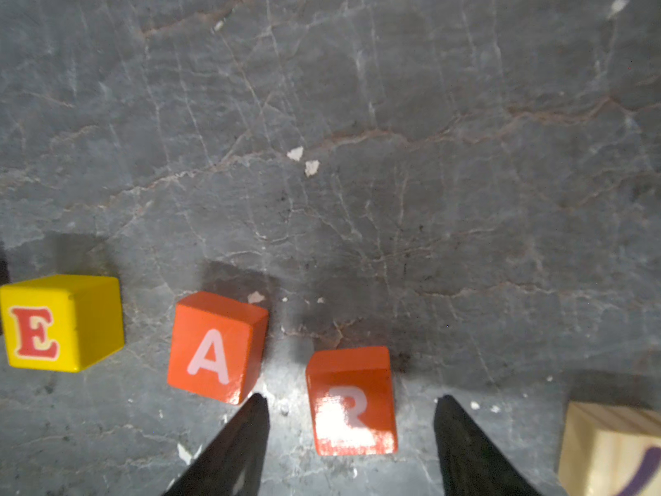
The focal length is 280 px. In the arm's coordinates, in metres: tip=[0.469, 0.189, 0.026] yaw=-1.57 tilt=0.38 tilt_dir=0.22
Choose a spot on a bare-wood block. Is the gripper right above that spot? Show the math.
Bare-wood block: pixel (626, 447)
Where the gripper would land: (357, 406)
Gap right in the image ≈ 0.086 m
Gap up in the image ≈ -0.008 m
Image right, in the arm's axes = (cos(yaw), sin(yaw)) = (cos(-1.57), sin(-1.57)) = (0.001, -1.000)
Image up, in the arm's axes = (-sin(yaw), cos(yaw)) = (1.000, 0.001)
Move = gap right × image right + gap up × image up = 0.086 × (0.001, -1.000) + (-0.008) × (1.000, 0.001) = (-0.008, -0.086) m
New position = tip + move = (0.469, 0.189) + (-0.008, -0.086) = (0.461, 0.103) m
Length of the move = √((-0.008)² + (-0.086)²) = 0.086 m
Lined up (within 0.02 m)? 0.086 ≥ 0.02, so no
